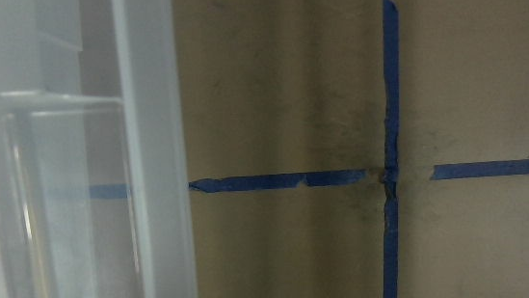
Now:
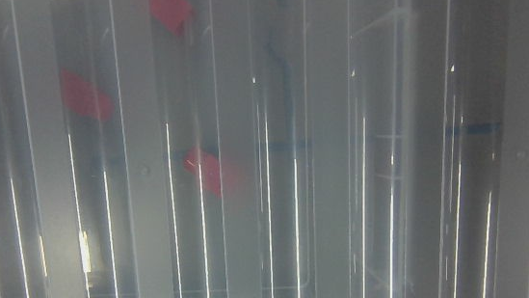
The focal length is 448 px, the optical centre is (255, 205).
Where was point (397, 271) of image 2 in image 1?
out of view
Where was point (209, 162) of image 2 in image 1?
out of view
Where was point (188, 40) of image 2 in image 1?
out of view
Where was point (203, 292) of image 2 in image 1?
out of view
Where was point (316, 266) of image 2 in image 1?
out of view
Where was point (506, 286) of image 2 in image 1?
out of view
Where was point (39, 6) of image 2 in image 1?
out of view
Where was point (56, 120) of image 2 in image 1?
out of view
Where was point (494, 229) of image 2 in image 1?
out of view
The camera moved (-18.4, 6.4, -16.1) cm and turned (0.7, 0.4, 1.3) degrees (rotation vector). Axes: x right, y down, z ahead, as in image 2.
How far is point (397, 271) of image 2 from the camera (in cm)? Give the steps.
Match in image 1: out of view, so can't triangulate
Depth ~ 30.6 cm
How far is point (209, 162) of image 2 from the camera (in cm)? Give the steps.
Match in image 1: out of view, so can't triangulate
Depth ~ 29.1 cm
